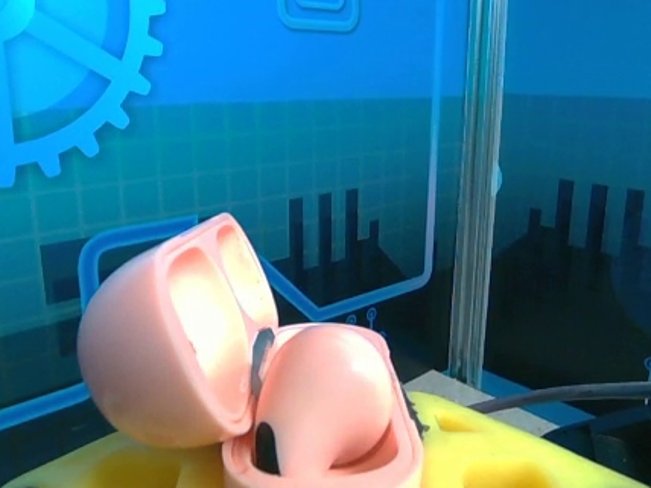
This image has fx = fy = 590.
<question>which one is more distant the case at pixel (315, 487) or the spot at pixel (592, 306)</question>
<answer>spot at pixel (592, 306)</answer>
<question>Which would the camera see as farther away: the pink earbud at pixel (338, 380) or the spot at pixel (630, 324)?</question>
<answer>spot at pixel (630, 324)</answer>
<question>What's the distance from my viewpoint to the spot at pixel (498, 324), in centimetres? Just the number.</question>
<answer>88.6</answer>
